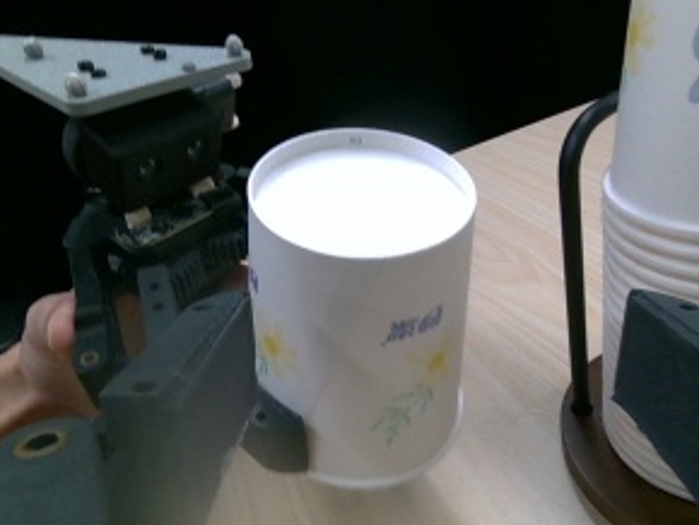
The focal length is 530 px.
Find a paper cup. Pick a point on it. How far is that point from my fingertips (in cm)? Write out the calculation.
Where the fingertips would meet: pixel (431, 318), depth ≈ 11.2 cm
Paper cup: pixel (360, 193), depth ≈ 12.4 cm
Ahead = object depth − fingertip depth = 12.4 − 11.2 = 1.2 cm
Right of the fingertips ≈ -1.6 cm
Down from the fingertips ≈ -2.9 cm
Total distance = √(ahead² + right² + down²) = √(1.2² + (-1.6)² + (-2.9)²) = 3.5 cm
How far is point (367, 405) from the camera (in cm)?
13.2
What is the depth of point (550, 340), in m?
0.268
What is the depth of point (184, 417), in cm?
6.4
